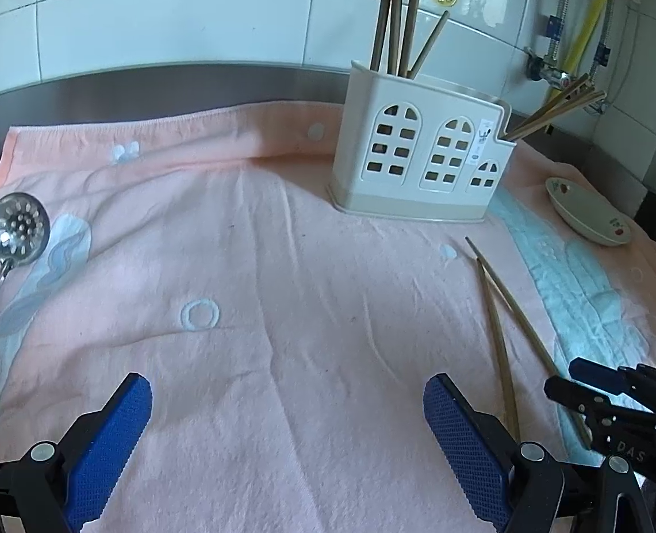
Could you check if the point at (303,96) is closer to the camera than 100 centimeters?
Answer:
yes
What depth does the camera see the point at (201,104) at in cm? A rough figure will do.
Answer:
36 centimeters
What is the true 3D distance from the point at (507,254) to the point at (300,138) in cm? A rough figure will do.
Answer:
27 centimeters
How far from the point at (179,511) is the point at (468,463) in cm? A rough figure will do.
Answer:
13 centimeters
